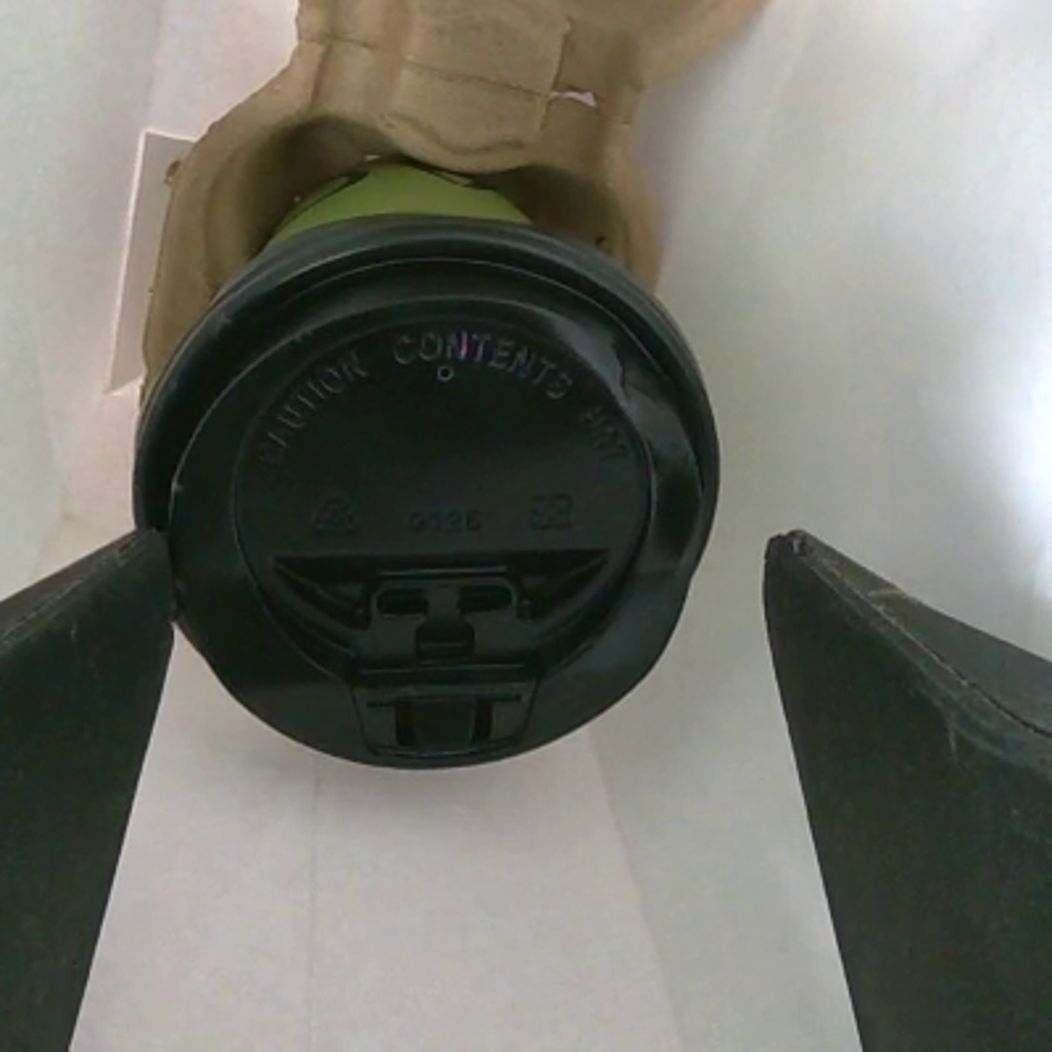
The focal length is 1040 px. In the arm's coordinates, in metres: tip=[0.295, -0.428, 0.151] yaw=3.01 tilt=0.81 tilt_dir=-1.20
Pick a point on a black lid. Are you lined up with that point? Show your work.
Black lid: at (486, 526)
Where the gripper would land if it went straight down: (481, 557)
Error right in the picture ≈ 0.000 m
Error up in the picture ≈ 0.005 m
Picture right, in the arm's axes = (cos(yaw), sin(yaw)) = (cos(3.01), sin(3.01)) = (-0.991, 0.131)
Picture up, in the arm's axes = (-sin(yaw), cos(yaw)) = (-0.131, -0.991)
Move = error right * picture right + error up * picture up = 0.000 * (-0.991, 0.131) + 0.005 * (-0.131, -0.991) = (-0.001, -0.005) m
New position = tip + move = (0.295, -0.428) + (-0.001, -0.005) = (0.294, -0.433) m
Distance to move = sqrt((-0.001)^2 + (-0.005)^2) = 0.005 m
Lined up (within 0.02 m)? 0.005 < 0.02, so yes
